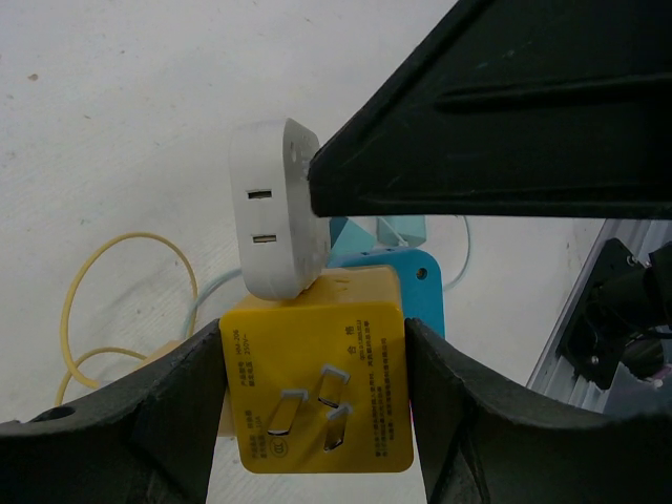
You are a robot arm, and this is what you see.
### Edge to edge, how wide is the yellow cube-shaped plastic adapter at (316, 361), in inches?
~2.2 inches

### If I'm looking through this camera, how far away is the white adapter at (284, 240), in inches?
~4.5 inches

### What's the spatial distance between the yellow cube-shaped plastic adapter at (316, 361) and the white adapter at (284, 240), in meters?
~0.041 meters

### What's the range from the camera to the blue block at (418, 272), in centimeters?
~19.8 centimeters

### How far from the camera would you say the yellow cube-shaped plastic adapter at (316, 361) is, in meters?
~0.129 meters

